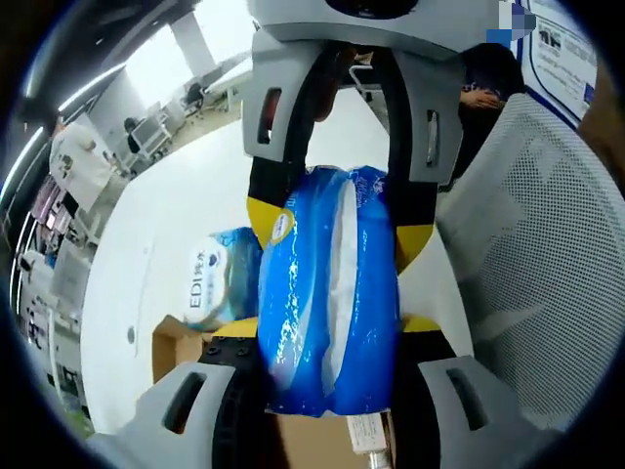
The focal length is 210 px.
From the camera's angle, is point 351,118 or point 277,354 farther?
point 351,118

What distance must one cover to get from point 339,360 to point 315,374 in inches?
0.41

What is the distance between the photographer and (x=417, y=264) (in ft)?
0.77

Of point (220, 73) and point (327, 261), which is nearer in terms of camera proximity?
point (327, 261)

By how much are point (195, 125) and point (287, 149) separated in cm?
429.1

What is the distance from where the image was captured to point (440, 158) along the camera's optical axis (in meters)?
0.08

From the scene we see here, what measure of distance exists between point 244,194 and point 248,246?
15.3 centimetres

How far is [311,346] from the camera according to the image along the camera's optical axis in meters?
0.07

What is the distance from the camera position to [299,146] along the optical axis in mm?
93

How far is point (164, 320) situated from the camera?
148mm

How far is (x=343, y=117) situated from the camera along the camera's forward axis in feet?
1.50

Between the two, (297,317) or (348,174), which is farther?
(348,174)

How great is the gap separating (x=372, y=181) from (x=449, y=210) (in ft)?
0.62

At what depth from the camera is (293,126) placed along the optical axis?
0.278 ft

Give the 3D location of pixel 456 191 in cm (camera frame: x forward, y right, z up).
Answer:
(22.3, 17.3, 4.5)

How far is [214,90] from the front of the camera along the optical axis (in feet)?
5.23

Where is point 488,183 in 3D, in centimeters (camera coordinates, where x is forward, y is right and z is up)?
(17.1, 18.5, 4.8)

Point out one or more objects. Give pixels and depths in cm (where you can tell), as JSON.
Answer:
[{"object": "brown shoe box", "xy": [181, 342], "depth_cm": 20.5}, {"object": "white counter", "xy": [145, 254], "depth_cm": 36.4}, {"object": "blue tissue pack", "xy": [327, 293], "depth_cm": 7.9}, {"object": "white mesh chair", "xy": [527, 264]}]
